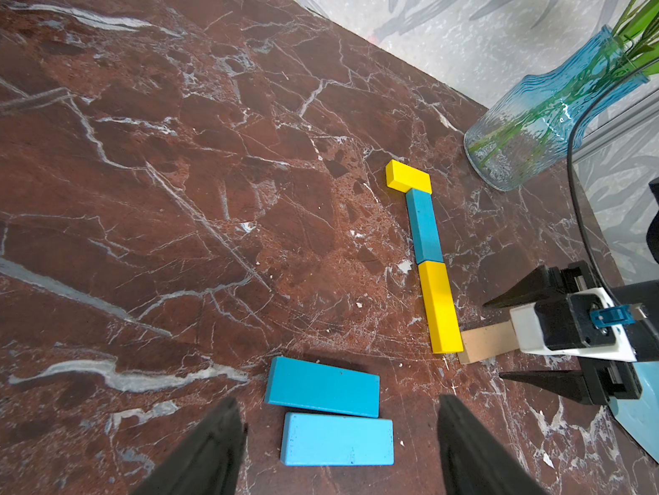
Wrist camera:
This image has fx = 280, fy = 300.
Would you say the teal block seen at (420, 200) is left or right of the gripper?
right
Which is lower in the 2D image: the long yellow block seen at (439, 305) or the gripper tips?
the gripper tips
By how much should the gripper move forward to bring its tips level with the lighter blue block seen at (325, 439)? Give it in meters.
0.060 m
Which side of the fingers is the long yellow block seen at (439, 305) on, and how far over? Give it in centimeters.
10.7 cm to the right
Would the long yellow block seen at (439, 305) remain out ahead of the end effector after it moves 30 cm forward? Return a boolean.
false
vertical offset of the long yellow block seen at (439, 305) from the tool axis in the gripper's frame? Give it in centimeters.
9.4 cm down
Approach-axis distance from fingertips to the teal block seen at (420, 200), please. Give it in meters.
0.275 m
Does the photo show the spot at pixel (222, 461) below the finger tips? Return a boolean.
true
